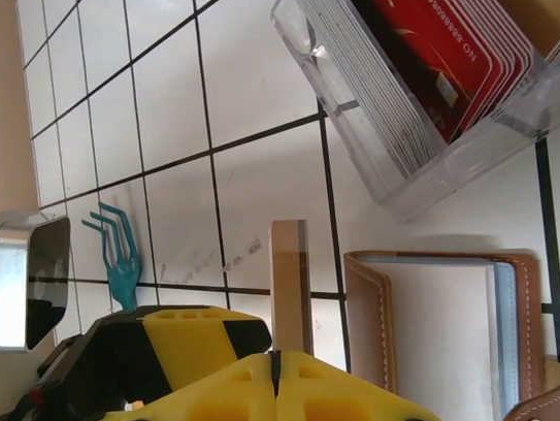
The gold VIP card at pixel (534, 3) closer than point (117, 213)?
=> Yes.
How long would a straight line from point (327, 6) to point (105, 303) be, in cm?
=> 39.6 cm.
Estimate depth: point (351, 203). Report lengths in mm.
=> 217 mm.
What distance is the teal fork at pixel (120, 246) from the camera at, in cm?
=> 39.5 cm.
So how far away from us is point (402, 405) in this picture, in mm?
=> 66 mm.
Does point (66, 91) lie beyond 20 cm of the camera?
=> Yes.
